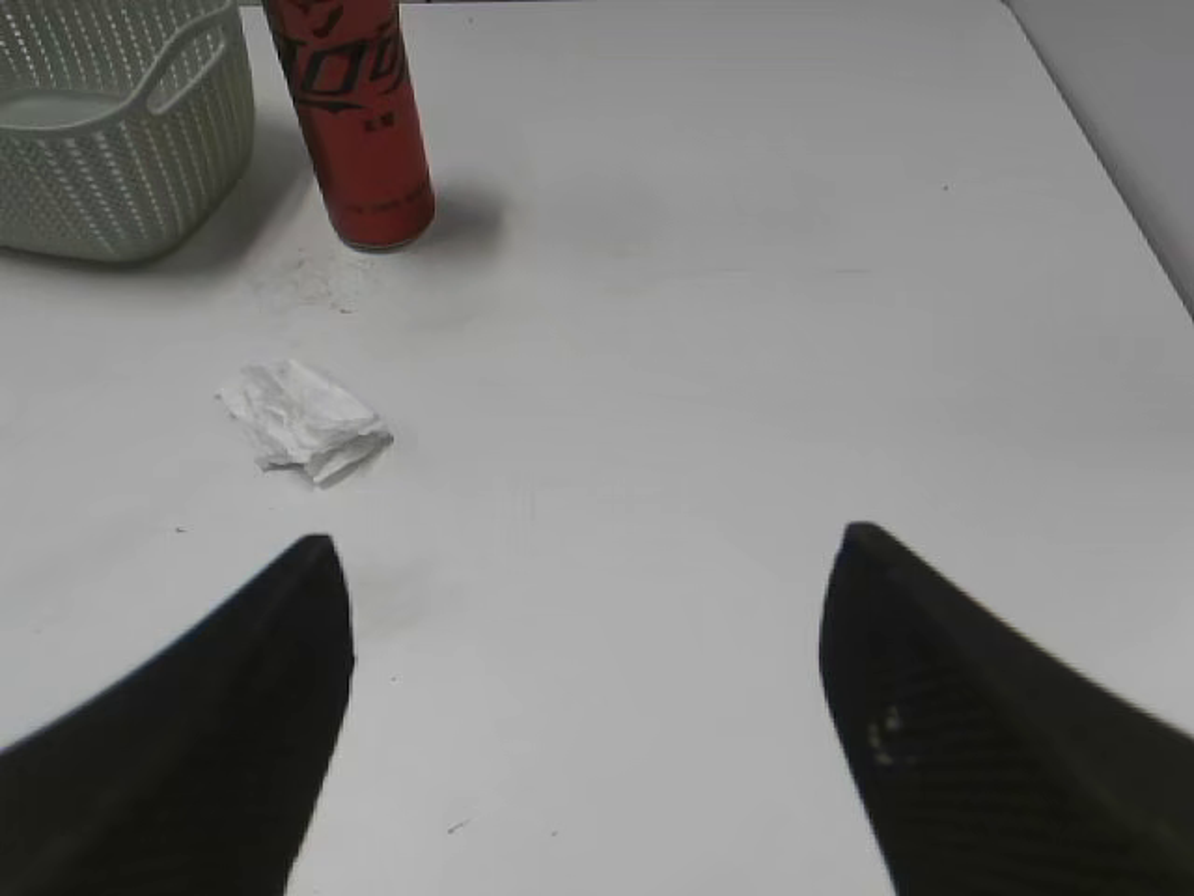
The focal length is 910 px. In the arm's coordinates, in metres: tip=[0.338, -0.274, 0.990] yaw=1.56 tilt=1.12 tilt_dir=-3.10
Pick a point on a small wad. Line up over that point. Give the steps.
Small wad: pixel (303, 420)
Spot straight below the gripper: below the picture
Gap right in the picture ~ -0.135 m
Gap up in the picture ~ 0.185 m
Picture right, in the arm's axes = (cos(yaw), sin(yaw)) = (cos(1.56), sin(1.56)) = (0.011, 1.000)
Picture up, in the arm's axes = (-sin(yaw), cos(yaw)) = (-1.000, 0.011)
Move = gap right * picture right + gap up * picture up = -0.135 * (0.011, 1.000) + 0.185 * (-1.000, 0.011) = (-0.186, -0.133) m
New position = tip + move = (0.338, -0.274) + (-0.186, -0.133) = (0.152, -0.407) m
Length of the move = sqrt((-0.186)**2 + (-0.133)**2) = 0.229 m
Already lined up (within 0.02 m)? 0.229 >= 0.02, so no
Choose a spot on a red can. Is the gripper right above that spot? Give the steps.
Red can: pixel (357, 122)
Spot straight below the gripper: below the picture
Gap right in the picture ~ -0.110 m
Gap up in the picture ~ 0.299 m
Picture right, in the arm's axes = (cos(yaw), sin(yaw)) = (cos(1.56), sin(1.56)) = (0.011, 1.000)
Picture up, in the arm's axes = (-sin(yaw), cos(yaw)) = (-1.000, 0.011)
Move = gap right * picture right + gap up * picture up = -0.110 * (0.011, 1.000) + 0.299 * (-1.000, 0.011) = (-0.300, -0.107) m
New position = tip + move = (0.338, -0.274) + (-0.300, -0.107) = (0.038, -0.381) m
Length of the move = sqrt((-0.300)**2 + (-0.107)**2) = 0.319 m
Lined up (within 0.02 m)? 0.319 >= 0.02, so no
